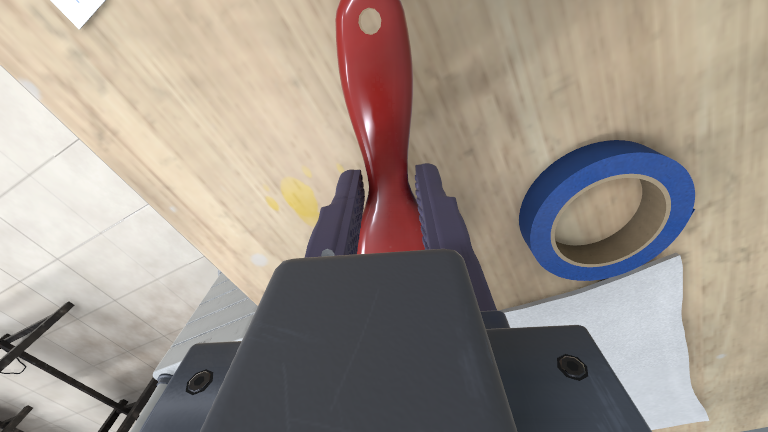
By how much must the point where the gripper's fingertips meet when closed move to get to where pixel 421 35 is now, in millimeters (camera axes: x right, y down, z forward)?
(20, -92, 24)

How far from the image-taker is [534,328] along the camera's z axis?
61 mm

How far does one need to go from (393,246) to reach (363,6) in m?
0.112

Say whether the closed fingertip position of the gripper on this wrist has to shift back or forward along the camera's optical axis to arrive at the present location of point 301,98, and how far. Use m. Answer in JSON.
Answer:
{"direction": "forward", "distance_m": 0.045}

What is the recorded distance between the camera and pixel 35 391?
207.0 cm

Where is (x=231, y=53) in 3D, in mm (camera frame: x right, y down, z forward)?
(-97, -103, 199)

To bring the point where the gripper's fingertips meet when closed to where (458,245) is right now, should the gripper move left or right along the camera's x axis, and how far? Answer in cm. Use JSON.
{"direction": "right", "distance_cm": 2.1}

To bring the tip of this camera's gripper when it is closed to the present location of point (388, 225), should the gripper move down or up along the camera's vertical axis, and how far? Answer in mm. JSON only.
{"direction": "down", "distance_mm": 24}

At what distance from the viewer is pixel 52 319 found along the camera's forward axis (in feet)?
4.981

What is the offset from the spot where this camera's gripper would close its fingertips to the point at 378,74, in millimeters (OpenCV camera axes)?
(-5, -39, -40)

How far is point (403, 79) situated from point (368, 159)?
0.039m

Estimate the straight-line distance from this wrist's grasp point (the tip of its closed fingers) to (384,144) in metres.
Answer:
0.028

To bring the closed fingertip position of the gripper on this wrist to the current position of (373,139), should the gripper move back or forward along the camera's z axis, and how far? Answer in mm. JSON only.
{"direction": "back", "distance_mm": 25}

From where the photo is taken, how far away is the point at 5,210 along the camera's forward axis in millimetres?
1318

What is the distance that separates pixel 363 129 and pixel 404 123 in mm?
19

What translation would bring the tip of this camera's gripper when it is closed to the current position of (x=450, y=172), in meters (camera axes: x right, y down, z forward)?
(0.048, -0.014, 0.071)

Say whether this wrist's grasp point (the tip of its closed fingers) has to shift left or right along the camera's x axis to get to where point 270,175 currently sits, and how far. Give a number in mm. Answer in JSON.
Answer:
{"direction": "left", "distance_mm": 91}

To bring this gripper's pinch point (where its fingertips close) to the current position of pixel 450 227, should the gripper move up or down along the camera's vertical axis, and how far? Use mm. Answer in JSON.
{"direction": "down", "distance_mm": 23}

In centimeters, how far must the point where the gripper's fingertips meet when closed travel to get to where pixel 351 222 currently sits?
5.2

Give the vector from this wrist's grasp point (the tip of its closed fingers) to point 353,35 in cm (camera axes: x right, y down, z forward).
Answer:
(-1.5, -5.1, -4.7)
